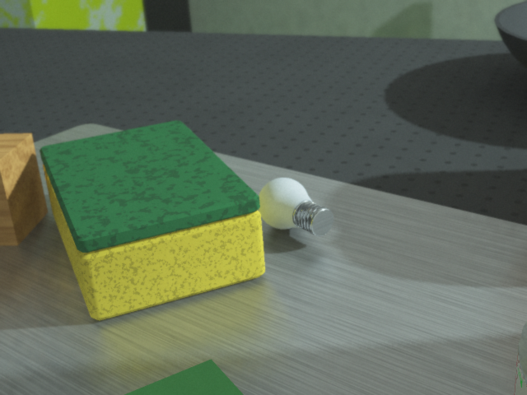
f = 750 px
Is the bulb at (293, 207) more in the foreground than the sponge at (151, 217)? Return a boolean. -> False
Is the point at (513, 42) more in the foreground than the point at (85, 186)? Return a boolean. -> False
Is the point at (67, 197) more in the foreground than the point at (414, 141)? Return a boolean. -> True
